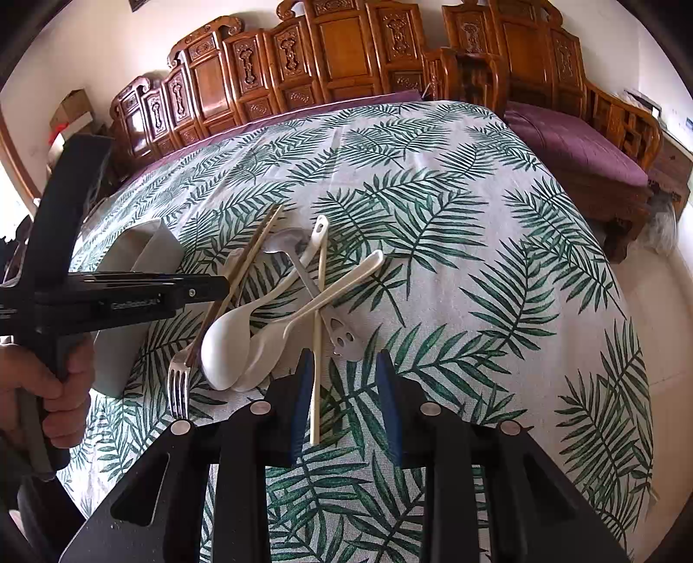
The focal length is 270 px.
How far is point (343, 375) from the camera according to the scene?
0.545 feet

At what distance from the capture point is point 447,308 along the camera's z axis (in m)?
0.18

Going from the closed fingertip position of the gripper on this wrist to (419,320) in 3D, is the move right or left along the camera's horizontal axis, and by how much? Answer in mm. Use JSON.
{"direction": "right", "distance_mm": 50}

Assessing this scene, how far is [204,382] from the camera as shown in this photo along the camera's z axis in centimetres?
18.1

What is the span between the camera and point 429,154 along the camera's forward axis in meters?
0.31

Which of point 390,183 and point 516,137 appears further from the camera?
point 516,137

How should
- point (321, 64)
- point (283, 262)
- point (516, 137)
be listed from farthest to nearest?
point (321, 64), point (516, 137), point (283, 262)

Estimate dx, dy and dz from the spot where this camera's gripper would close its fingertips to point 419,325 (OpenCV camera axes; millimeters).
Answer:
(49, -14, 47)

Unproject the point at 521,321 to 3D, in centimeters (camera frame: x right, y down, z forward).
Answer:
(12.5, 2.1, 15.9)

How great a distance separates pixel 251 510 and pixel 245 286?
209mm

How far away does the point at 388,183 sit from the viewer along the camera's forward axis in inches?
11.10

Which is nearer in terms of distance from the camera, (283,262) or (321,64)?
(283,262)

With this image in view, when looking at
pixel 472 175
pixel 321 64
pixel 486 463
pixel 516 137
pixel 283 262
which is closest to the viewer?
pixel 486 463

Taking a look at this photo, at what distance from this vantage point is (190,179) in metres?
0.45

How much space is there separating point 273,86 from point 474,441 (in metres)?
1.38

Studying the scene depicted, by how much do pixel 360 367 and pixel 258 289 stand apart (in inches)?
4.51

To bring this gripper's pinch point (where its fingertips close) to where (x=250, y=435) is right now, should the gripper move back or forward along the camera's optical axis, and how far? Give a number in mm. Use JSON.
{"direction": "back", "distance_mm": 65}

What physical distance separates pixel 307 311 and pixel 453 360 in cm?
10.6

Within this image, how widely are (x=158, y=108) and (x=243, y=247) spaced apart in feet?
5.44

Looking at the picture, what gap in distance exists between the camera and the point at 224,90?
96.1 cm

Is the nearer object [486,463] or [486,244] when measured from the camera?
[486,463]

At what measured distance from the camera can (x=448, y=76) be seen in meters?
0.43

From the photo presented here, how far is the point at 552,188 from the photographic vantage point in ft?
0.77

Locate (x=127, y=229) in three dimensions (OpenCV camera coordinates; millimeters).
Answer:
(-302, -88, 272)

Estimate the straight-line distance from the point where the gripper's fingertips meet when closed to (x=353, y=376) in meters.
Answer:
0.04

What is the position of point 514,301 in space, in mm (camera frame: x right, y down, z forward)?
(125, 6, 169)

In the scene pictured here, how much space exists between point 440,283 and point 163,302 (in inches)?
7.17
